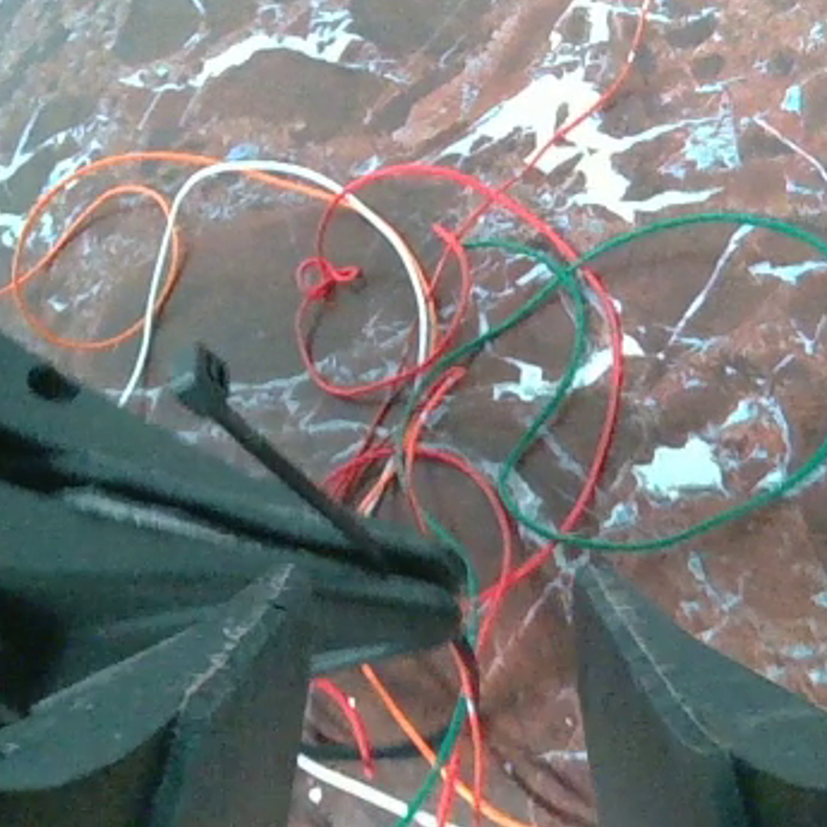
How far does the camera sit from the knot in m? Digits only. 0.308
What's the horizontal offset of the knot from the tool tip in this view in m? left 0.036
